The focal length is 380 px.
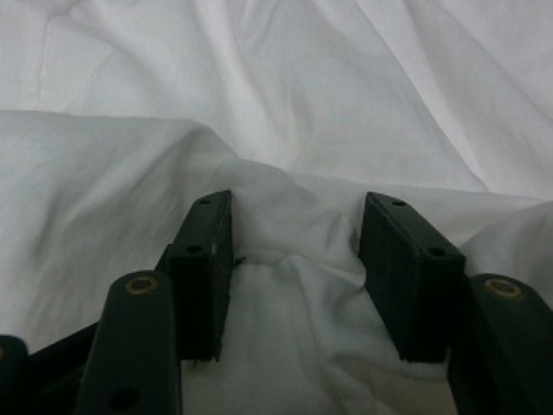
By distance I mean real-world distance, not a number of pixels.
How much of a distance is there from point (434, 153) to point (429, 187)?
18 millimetres

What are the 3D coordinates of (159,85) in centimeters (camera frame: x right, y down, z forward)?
(-5.0, -5.2, 15.8)

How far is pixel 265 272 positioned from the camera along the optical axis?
0.116 metres

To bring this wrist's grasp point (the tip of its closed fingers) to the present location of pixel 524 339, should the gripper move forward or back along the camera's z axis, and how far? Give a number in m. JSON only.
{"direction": "back", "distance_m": 0.054}

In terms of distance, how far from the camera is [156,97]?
15.6cm

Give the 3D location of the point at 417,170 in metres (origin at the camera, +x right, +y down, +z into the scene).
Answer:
(0.051, -0.014, 0.139)

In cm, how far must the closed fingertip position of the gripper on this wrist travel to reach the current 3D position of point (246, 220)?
1.7

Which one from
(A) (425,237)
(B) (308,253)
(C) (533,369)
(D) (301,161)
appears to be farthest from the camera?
(D) (301,161)

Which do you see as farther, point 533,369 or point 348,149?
point 348,149

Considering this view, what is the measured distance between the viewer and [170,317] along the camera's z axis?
0.201 feet

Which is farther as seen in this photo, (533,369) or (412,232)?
(412,232)

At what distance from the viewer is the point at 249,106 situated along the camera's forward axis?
15.7 centimetres

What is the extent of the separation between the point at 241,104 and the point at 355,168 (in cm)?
5.5

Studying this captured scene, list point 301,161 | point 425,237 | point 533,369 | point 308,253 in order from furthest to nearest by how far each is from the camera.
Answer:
point 301,161 → point 308,253 → point 425,237 → point 533,369

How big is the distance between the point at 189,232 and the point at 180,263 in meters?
0.010

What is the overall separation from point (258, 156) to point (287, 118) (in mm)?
21

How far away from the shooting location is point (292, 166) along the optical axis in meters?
0.148

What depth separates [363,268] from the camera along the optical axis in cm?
10.9

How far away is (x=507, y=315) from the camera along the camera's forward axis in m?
0.064

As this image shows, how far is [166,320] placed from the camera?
0.060 metres

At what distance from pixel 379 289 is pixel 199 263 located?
0.150 ft

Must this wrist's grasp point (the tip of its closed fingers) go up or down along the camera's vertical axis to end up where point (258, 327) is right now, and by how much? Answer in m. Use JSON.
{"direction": "down", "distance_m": 0.025}

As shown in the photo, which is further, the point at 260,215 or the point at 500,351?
the point at 260,215

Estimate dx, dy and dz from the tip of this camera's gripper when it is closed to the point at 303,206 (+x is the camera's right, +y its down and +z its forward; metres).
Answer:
(0.005, -0.007, 0.011)

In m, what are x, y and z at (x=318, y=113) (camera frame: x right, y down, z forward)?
(0.017, -0.037, 0.149)

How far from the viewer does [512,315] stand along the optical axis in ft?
0.210
